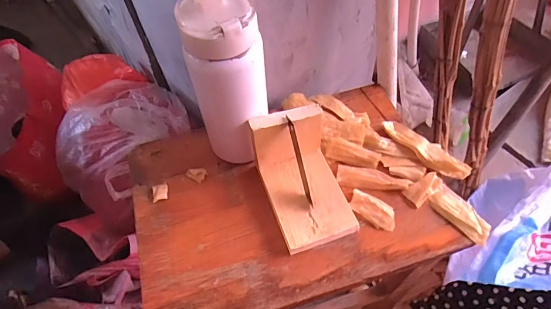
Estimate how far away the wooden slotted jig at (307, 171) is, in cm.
38.9
